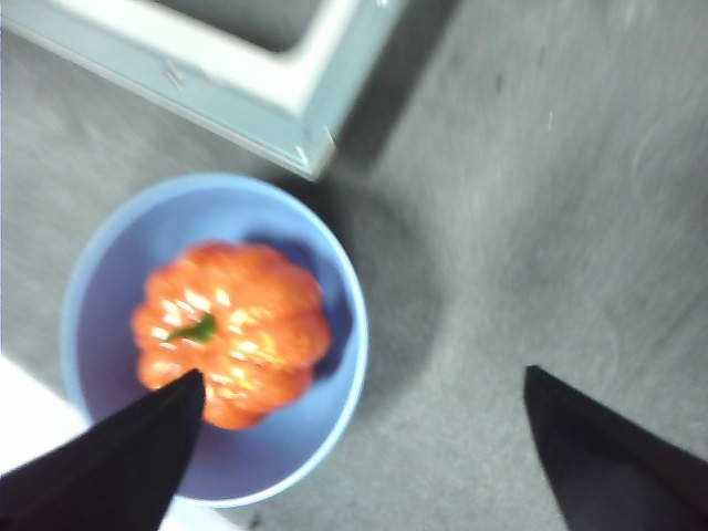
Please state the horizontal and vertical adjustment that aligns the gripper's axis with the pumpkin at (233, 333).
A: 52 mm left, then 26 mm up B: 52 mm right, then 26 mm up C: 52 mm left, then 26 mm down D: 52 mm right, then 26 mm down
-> C
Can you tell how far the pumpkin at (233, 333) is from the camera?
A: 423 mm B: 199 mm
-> B
